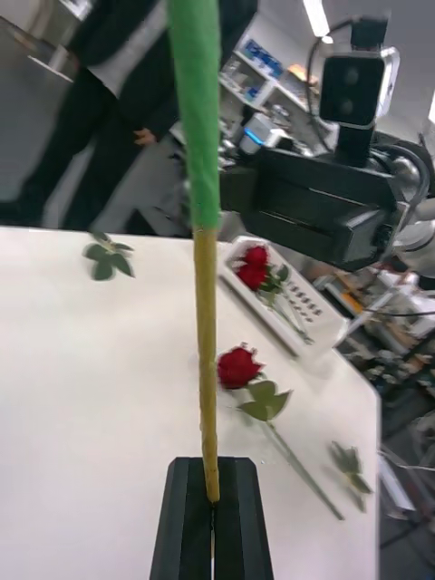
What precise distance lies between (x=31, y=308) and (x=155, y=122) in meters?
1.22

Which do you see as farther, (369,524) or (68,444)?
(369,524)

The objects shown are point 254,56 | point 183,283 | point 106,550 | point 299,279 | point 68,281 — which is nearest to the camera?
point 106,550

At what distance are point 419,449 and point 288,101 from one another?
5.48m

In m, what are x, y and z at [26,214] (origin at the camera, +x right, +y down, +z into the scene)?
(-0.951, -0.384, 1.780)

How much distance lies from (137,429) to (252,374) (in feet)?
0.76

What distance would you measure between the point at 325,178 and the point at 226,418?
1.342 ft

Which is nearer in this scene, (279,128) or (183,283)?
(183,283)

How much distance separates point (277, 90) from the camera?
6063mm

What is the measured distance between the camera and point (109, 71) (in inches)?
54.56

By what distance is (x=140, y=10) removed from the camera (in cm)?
128.9

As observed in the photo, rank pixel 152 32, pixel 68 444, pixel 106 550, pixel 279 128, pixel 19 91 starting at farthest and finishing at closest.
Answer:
1. pixel 19 91
2. pixel 279 128
3. pixel 152 32
4. pixel 68 444
5. pixel 106 550

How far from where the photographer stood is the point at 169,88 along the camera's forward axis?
4.464 ft

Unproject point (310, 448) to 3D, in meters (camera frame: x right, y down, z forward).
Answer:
(0.170, 0.284, 0.634)

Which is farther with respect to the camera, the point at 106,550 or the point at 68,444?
the point at 68,444

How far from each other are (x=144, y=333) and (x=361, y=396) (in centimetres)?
74.1

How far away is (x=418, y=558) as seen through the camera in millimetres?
2023

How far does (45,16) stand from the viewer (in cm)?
431.4

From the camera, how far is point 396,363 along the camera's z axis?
1375mm

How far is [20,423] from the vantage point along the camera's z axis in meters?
0.33

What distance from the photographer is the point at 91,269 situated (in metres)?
0.59

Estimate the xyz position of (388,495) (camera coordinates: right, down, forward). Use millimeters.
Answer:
(1084, 1288, 2205)

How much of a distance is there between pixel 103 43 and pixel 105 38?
0.02 meters
